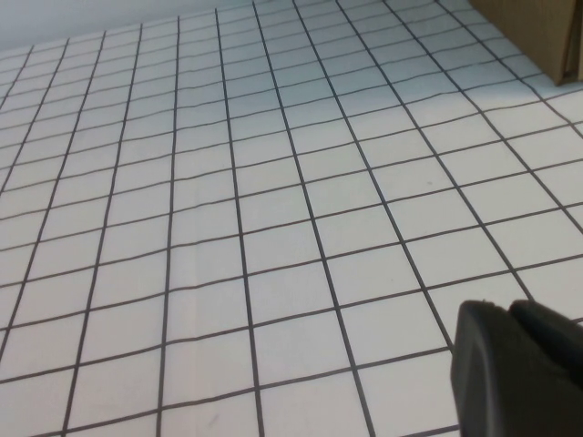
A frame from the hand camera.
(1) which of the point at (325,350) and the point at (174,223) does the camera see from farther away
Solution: the point at (174,223)
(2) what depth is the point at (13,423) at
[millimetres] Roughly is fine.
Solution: roughly 284 millimetres
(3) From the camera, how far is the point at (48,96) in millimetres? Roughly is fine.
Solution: roughly 593 millimetres
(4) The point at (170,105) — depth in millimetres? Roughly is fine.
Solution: roughly 527 millimetres
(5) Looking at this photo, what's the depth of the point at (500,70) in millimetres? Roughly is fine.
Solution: roughly 463 millimetres
